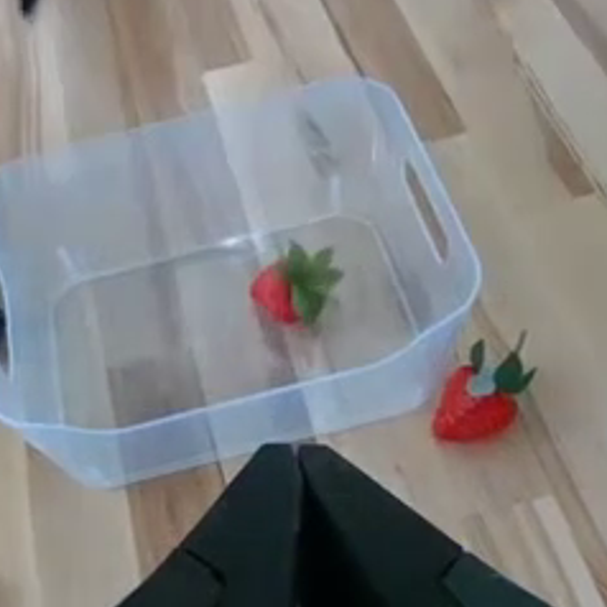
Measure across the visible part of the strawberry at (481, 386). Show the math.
True size ≈ 2.8 cm
Edge pixels: (452, 374), (516, 401)
Size in pixels = √((516 − 452)² + (401 − 374)²) = 69 px
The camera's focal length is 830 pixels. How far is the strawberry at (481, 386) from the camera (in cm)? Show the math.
Depth = focal length × true size ÷ size in pixels = 830 × 2.8 ÷ 69 = 33.7 cm
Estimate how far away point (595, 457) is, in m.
0.34
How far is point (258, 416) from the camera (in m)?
0.34
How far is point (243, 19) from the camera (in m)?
0.53
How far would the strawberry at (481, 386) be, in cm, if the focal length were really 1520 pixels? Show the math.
Depth = focal length × true size ÷ size in pixels = 1520 × 2.8 ÷ 69 = 61.7 cm
